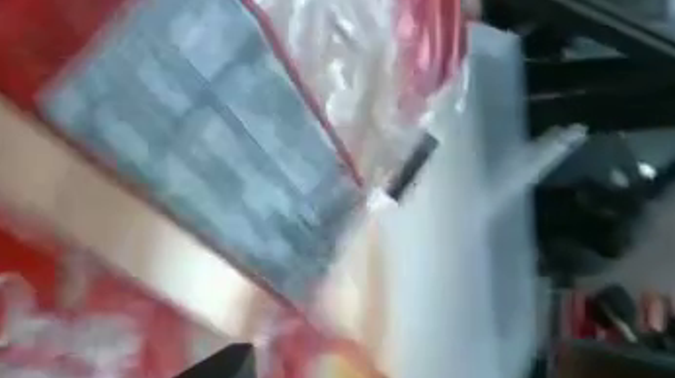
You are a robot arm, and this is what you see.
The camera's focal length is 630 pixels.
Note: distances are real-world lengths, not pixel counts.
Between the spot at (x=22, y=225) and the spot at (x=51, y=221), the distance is 1.1 cm.
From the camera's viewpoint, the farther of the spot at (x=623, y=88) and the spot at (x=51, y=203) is the spot at (x=623, y=88).
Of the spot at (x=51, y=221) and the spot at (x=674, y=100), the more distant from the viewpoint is the spot at (x=674, y=100).
